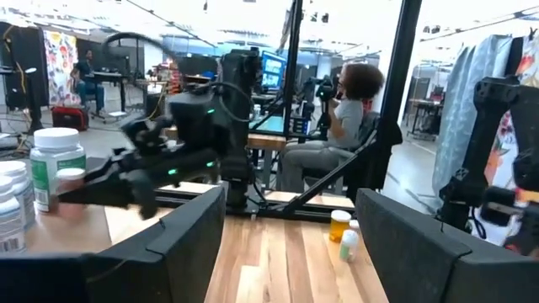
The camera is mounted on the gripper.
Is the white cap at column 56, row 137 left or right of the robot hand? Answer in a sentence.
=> To grasp the white cap at column 56, row 137, the jaws have to slide left.
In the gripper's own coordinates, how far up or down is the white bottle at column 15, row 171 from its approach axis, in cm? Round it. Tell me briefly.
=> You'd move 8 centimetres down.
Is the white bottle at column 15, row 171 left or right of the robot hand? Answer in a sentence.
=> To grasp the white bottle at column 15, row 171, the jaws have to slide left.
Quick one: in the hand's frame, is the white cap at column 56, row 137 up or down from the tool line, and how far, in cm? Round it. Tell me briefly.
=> Go 5 centimetres down.
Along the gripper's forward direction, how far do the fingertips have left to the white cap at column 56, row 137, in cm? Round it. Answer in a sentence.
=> The axial distance from the jaws to the white cap at column 56, row 137 is 26 centimetres.
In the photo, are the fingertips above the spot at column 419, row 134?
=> No.
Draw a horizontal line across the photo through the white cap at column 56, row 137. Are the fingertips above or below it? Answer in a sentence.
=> In the photo, the fingertips are below the white cap at column 56, row 137.
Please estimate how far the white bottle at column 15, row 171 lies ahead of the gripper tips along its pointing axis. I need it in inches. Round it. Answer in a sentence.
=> Measured along the approach axis, the fingertips are short of the white bottle at column 15, row 171 by 8 inches.
